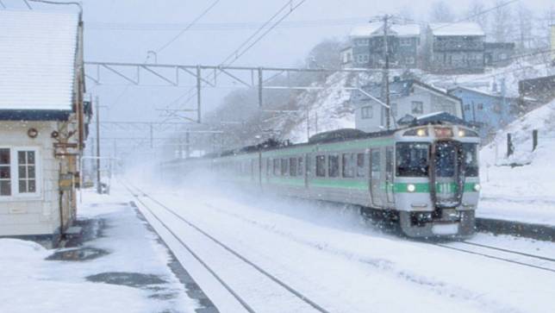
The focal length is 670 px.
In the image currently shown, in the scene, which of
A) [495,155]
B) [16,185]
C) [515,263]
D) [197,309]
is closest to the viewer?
[197,309]

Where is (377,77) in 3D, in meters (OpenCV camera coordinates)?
(10.00, -7.90, 67.06)

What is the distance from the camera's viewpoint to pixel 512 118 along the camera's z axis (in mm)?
58406

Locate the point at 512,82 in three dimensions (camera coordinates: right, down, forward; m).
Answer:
(25.53, -8.06, 73.19)

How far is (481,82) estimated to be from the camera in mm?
72562

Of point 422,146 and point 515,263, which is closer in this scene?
point 515,263

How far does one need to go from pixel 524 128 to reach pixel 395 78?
10.6 meters

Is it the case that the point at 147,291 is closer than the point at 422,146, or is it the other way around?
the point at 147,291

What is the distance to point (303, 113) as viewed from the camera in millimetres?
79500

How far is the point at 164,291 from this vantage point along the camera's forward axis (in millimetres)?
10445

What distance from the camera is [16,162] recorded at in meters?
15.6

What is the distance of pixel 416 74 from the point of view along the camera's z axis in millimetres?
76250

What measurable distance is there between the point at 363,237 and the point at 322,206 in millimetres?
7006

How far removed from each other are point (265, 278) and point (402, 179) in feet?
20.1

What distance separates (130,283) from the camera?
36.8ft

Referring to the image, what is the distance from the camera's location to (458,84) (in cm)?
6234

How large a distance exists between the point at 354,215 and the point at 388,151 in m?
3.97

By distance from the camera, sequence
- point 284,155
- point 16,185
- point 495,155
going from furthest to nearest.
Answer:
point 495,155 > point 284,155 > point 16,185

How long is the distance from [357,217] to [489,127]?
3911 cm

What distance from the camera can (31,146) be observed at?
619 inches

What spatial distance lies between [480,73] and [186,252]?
69.4 metres

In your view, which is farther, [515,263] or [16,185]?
[16,185]

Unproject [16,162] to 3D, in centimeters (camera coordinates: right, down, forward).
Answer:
(-603, 14, 1556)
